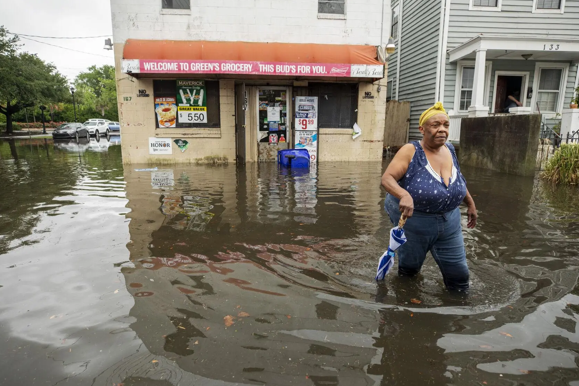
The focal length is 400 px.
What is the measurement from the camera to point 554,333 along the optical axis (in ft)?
9.60

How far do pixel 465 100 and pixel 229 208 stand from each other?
12.3 meters

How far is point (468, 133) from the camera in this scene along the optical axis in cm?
1306

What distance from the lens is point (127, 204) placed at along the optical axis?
7.14m

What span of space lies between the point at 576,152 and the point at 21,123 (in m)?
59.3

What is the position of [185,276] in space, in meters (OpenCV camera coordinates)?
(-1.03, 0.83, 3.93)

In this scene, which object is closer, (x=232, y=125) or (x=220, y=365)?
(x=220, y=365)

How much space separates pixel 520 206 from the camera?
7120 mm

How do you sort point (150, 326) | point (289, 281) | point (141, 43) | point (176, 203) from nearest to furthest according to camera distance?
point (150, 326), point (289, 281), point (176, 203), point (141, 43)

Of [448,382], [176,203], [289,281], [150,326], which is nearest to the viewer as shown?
[448,382]

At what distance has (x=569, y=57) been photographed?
49.0 feet

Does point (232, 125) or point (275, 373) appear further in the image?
point (232, 125)

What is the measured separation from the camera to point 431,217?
330 centimetres

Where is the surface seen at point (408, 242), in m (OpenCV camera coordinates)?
(1.04, 0.43, 3.49)

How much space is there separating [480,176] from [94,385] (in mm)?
10603

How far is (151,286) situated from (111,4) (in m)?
11.4

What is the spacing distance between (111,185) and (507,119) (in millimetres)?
10525

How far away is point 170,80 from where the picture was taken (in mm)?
12779

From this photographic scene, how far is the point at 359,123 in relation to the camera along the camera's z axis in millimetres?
13964

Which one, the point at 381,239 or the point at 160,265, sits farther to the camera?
the point at 381,239

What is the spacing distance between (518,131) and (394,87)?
10327 millimetres

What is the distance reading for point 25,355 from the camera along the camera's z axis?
2619 mm

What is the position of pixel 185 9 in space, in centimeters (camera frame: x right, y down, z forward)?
(-326, -576, 1249)
